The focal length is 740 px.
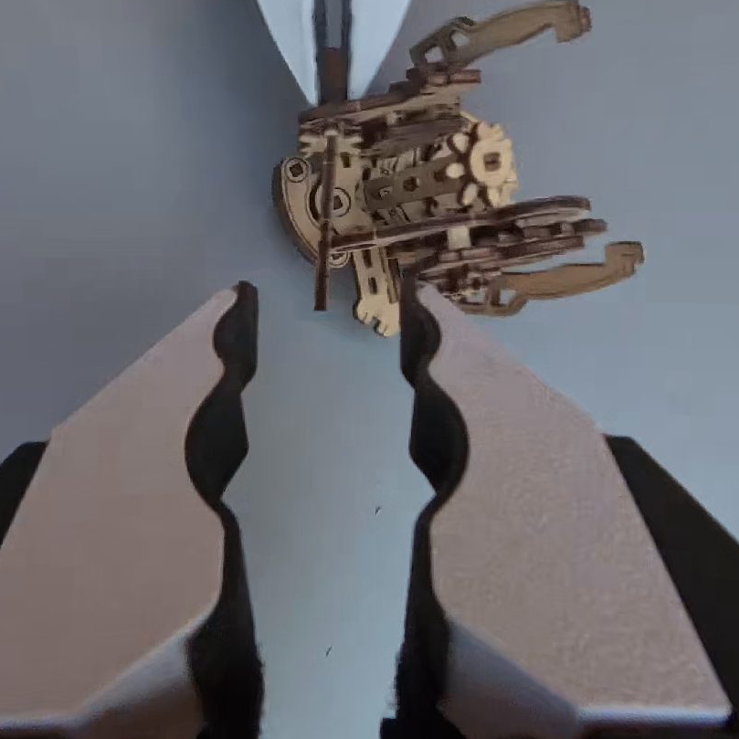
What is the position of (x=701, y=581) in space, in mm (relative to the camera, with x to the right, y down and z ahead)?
(33, 22, 77)

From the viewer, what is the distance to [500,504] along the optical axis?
0.085 meters

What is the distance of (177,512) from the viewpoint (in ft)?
0.272

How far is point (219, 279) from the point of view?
0.697 feet

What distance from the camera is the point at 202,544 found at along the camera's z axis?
79mm

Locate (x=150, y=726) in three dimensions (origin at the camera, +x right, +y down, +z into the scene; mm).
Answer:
(-21, 33, 68)

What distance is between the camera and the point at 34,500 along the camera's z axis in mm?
84

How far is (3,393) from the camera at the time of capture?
19.6 centimetres

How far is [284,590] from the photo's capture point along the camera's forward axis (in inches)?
8.06

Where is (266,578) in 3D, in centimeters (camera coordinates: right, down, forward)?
(-3.0, 5.8, 20.4)

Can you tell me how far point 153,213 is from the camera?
8.30 inches

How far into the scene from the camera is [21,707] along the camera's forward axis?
0.063 m
